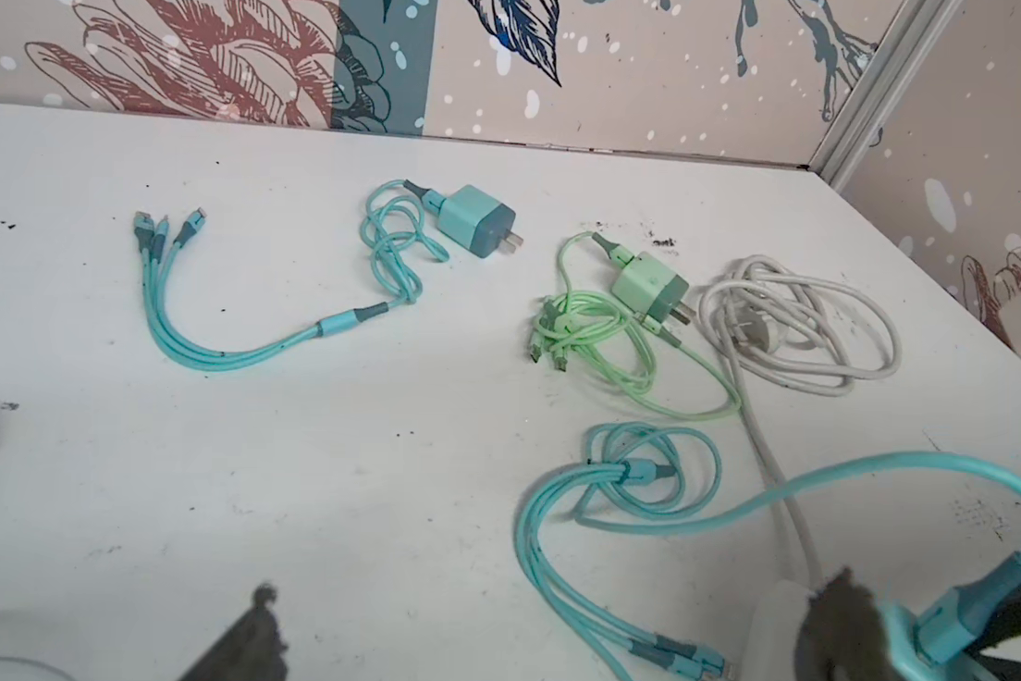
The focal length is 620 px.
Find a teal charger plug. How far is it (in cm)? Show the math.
Location: (473, 216)
Endpoints: (427, 188), (517, 248)
Span in the image = √((517 − 427)² + (248 − 188)²) = 108 px
Real span ≈ 8.2 cm
Depth = focal length × real span ÷ span in the image = 620 × 8.2 ÷ 108 = 47.1 cm
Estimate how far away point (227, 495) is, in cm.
28.3
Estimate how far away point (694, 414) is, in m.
0.415
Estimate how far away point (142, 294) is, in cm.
35.0
